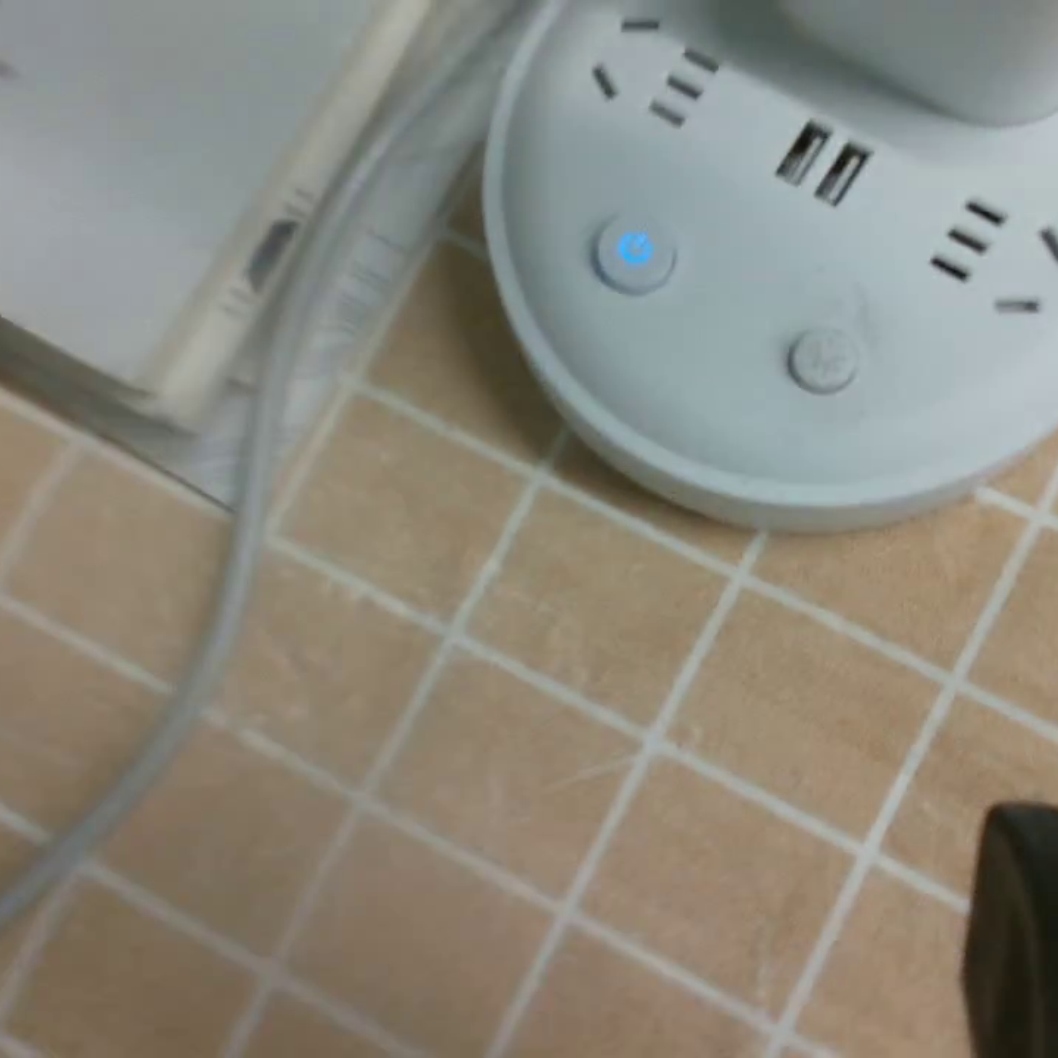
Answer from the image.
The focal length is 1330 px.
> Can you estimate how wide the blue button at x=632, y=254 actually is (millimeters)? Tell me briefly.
Side to side, the width of the blue button at x=632, y=254 is about 16 millimeters.
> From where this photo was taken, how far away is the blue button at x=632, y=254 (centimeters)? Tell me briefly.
The blue button at x=632, y=254 lies at roughly 25.8 centimeters from the camera.
